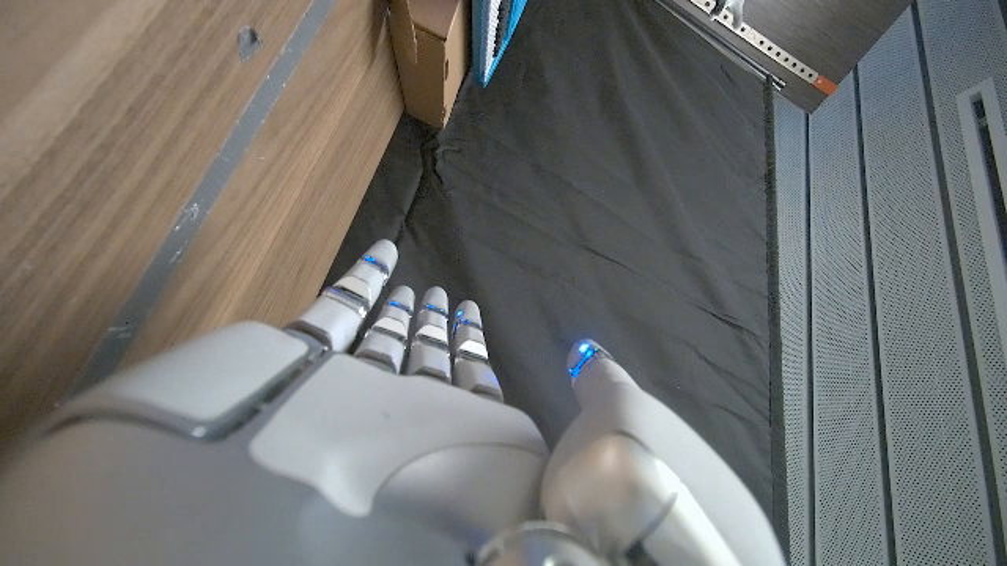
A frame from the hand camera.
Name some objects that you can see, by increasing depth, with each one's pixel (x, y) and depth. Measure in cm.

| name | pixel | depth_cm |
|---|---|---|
| brown wooden panel | [266, 249] | 27.6 |
| brown cardboard box | [428, 36] | 35.0 |
| black cloth | [606, 183] | 69.4 |
| gray perforated metal panel | [850, 511] | 109.8 |
| gray perforated metal panel | [789, 120] | 180.3 |

